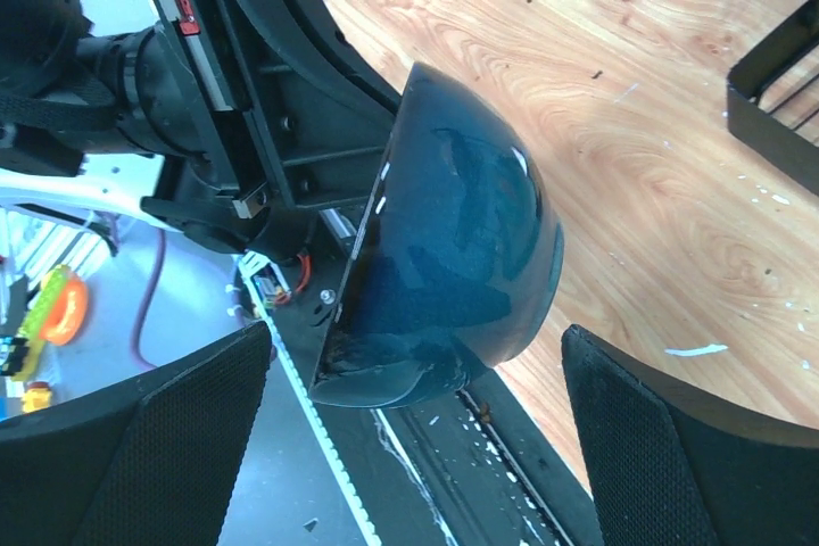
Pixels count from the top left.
Q1. Which way, and how far, should the hand shift sideways to be centered on the dark blue bowl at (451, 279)? I need it in cm.
A1. Right 1.0cm

